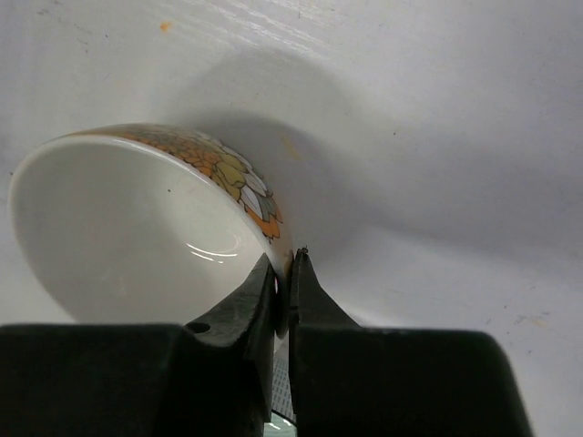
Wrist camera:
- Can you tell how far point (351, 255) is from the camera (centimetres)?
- 18.2 cm
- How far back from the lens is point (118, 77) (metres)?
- 0.166 m
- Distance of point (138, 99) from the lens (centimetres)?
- 16.9 cm
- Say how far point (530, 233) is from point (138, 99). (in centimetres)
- 18.6 cm
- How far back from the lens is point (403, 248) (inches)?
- 6.8 in
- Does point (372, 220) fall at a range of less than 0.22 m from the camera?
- Yes
